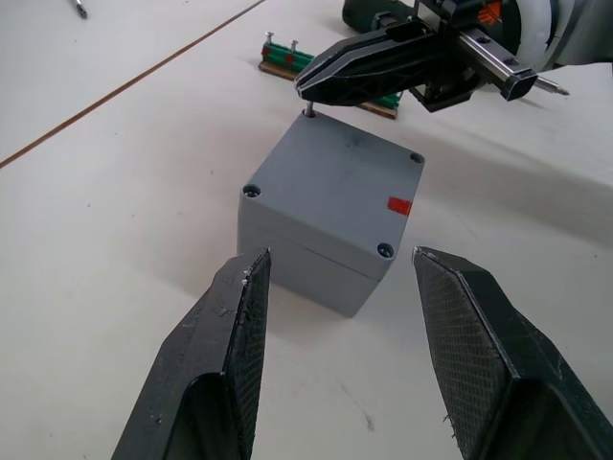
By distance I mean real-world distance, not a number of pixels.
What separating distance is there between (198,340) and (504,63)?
0.566 ft

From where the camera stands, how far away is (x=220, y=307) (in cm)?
6.9

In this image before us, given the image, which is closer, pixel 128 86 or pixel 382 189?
pixel 382 189

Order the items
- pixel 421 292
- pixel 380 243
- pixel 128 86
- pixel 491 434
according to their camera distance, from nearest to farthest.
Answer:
1. pixel 491 434
2. pixel 421 292
3. pixel 380 243
4. pixel 128 86

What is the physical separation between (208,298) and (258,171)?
0.107 meters

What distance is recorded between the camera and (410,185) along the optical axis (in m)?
0.184

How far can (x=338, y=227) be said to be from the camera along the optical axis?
0.159 metres

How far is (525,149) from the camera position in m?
0.327

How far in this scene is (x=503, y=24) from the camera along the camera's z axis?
0.671ft

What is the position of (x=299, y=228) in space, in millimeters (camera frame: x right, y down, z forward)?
(-3, 0, 160)

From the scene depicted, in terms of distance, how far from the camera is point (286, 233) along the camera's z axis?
0.165 meters

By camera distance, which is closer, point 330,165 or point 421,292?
point 421,292

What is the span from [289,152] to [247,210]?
3.8 cm

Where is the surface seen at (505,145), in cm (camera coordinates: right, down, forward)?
(17.1, -7.2, 32.5)

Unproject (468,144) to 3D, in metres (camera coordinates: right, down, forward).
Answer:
(0.134, -0.070, 0.313)

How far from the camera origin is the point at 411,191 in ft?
0.598

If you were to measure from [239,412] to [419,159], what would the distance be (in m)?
0.167

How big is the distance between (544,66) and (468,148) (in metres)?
0.098

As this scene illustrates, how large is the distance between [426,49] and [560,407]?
0.589ft

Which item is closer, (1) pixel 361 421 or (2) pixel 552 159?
(1) pixel 361 421

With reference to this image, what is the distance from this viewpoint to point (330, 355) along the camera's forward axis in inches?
7.26

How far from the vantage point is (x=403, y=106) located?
0.326 meters

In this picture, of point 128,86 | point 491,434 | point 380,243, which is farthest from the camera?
point 128,86
